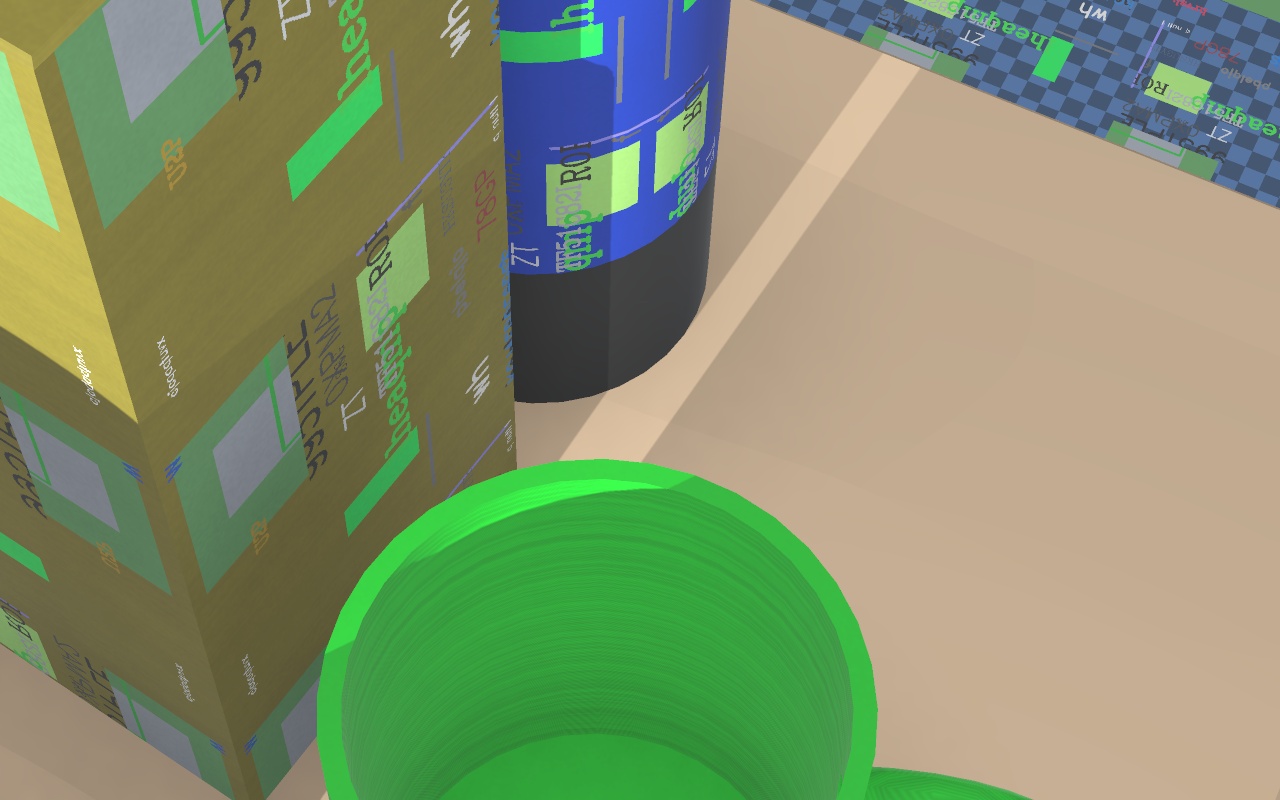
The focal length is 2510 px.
From the look of it, the spot at [205, 647] is 33.8cm from the camera.
The distance from the spot at [933, 390] to the spot at [693, 411] is 4.2cm.
As the crow flies, the spot at [692, 787] to the spot at [767, 541] is 8.3cm.
The range from the camera to the spot at [933, 390] is 43.3cm.
Of the spot at [33, 502] and the spot at [693, 411], the more distant from the viewpoint is the spot at [693, 411].
The estimated depth of the spot at [767, 541] from the camera is 32.0cm.
The distance separating the spot at [205, 647] and the spot at [1169, 384] is roughly 18.3cm.
